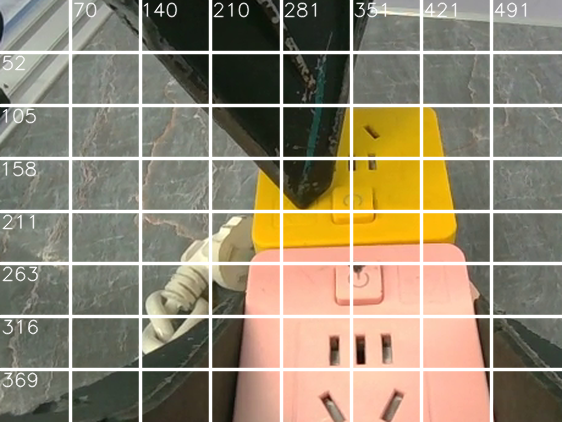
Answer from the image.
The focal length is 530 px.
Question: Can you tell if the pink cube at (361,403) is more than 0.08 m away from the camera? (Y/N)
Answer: Y

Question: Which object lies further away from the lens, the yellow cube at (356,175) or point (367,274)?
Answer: the yellow cube at (356,175)

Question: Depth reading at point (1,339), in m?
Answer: 0.249 m

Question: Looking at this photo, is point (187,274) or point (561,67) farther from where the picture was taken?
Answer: point (561,67)

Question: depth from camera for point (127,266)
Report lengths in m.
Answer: 0.265 m

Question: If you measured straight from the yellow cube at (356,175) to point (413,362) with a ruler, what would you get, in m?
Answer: 0.063 m

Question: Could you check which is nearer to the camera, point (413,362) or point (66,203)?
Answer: point (413,362)

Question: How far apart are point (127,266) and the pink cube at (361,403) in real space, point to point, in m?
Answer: 0.177 m

